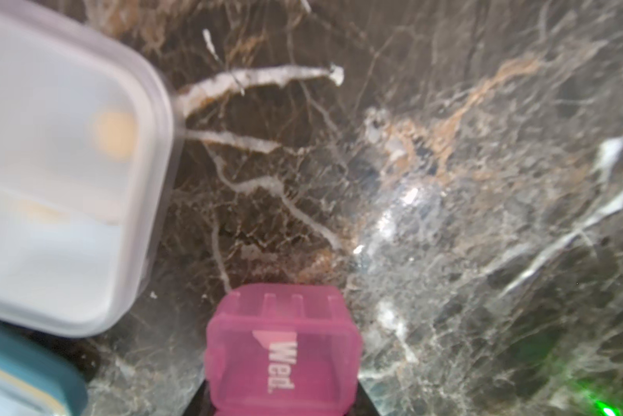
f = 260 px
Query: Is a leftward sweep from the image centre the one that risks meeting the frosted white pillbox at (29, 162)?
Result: Yes.
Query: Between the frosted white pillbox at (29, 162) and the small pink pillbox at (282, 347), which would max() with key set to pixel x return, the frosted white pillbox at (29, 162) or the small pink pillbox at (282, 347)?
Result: The small pink pillbox.
